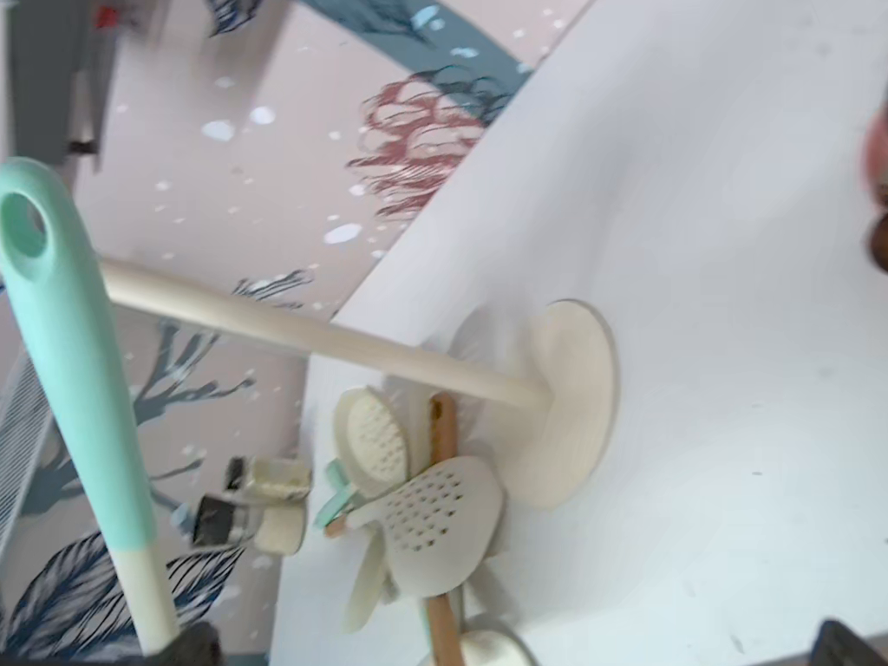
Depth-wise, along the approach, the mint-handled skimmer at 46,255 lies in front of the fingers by 0.07 m.
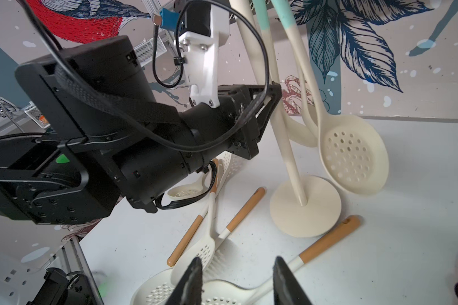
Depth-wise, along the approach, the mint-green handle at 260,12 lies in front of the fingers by 0.21 m.
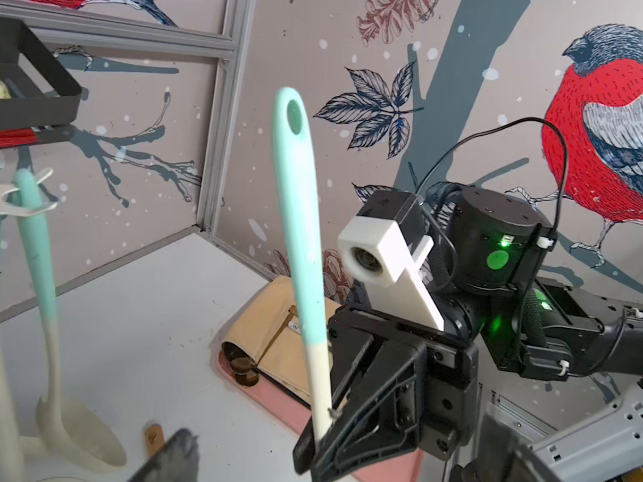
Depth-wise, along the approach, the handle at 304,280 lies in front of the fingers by 0.07 m.
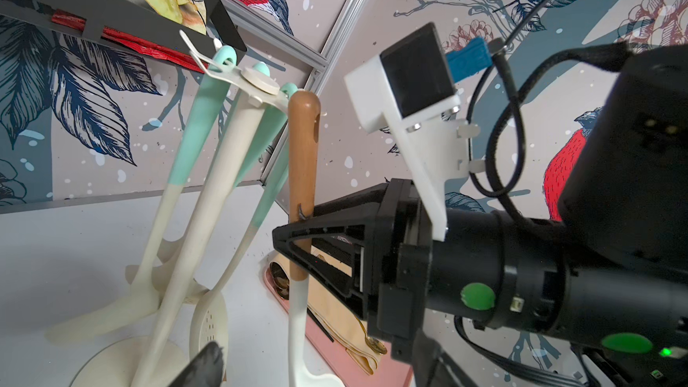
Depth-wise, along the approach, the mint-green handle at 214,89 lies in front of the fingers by 0.14 m.
